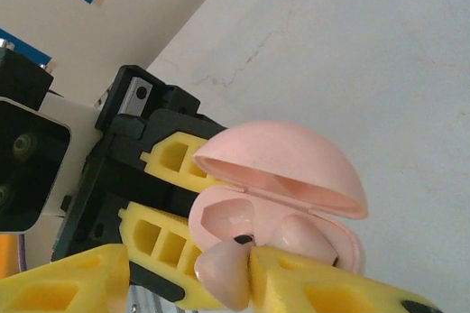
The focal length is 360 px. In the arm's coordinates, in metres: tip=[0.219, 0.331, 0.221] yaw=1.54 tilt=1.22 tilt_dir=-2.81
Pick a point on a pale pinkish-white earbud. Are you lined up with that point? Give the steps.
Pale pinkish-white earbud: at (221, 267)
Where the gripper would land if lowered straight down: (190, 261)
Offset right in the picture ≈ 0.012 m
Offset up in the picture ≈ -0.004 m
Picture right, in the arm's axes = (cos(yaw), sin(yaw)) = (cos(1.54), sin(1.54)) = (0.031, 1.000)
Picture up, in the arm's axes = (-sin(yaw), cos(yaw)) = (-1.000, 0.031)
Move = offset right * picture right + offset up * picture up = 0.012 * (0.031, 1.000) + (-0.004) * (-1.000, 0.031) = (0.004, 0.012) m
New position = tip + move = (0.219, 0.331) + (0.004, 0.012) = (0.223, 0.343) m
Length of the move = sqrt(0.004^2 + 0.012^2) = 0.013 m
Lined up (within 0.02 m)? 0.013 < 0.02, so yes
